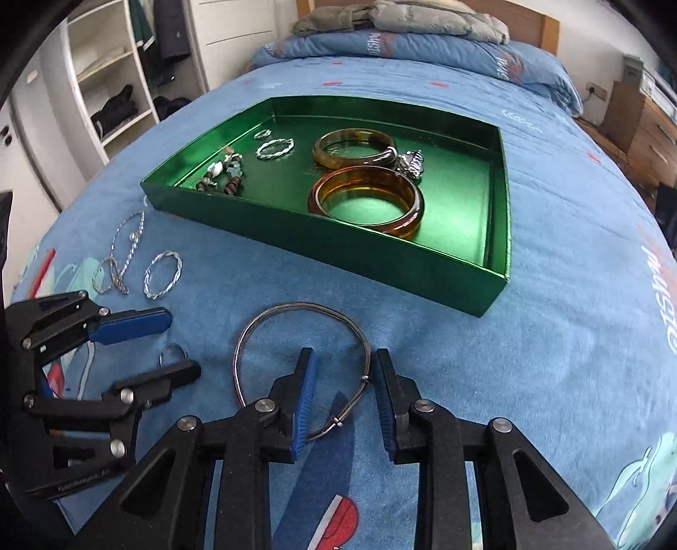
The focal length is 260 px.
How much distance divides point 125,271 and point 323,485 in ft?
0.72

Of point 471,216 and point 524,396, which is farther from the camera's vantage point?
point 471,216

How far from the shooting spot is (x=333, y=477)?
0.09m

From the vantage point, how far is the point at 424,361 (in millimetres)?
114

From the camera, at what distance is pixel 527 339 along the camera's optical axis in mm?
115

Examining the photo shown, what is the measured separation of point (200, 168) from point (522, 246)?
31.4 cm

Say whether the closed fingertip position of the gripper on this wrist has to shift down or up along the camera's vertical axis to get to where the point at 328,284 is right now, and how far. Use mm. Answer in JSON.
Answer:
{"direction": "up", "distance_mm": 39}

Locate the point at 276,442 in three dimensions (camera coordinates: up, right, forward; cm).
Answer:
(-4.4, -1.9, 6.3)

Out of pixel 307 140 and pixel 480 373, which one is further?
pixel 307 140

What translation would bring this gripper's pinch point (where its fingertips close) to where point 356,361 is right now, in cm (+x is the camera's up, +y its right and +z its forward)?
(0.3, 0.4, -1.3)

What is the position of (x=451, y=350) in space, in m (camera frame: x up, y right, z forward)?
(-0.030, 0.052, 0.116)

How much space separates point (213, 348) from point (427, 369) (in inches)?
4.29

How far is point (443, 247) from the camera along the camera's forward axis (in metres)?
0.15

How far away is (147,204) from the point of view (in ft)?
0.69

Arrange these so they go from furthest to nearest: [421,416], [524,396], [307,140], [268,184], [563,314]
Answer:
1. [307,140]
2. [268,184]
3. [563,314]
4. [524,396]
5. [421,416]

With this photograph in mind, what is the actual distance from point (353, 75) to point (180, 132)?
0.43m

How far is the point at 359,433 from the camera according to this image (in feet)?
0.32

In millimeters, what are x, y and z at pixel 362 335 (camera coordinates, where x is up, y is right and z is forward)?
(-22, 8, 121)

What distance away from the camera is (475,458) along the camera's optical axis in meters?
0.06

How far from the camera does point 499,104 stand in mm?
394

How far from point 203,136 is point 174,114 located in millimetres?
576

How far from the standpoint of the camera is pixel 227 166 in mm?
213

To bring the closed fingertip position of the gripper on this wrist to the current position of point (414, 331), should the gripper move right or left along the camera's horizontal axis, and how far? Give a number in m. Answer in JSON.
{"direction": "right", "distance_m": 0.033}

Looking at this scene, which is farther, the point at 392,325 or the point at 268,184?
the point at 268,184

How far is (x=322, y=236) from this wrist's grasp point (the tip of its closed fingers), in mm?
64

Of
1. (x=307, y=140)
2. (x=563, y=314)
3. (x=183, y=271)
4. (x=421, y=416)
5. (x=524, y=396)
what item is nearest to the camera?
(x=421, y=416)
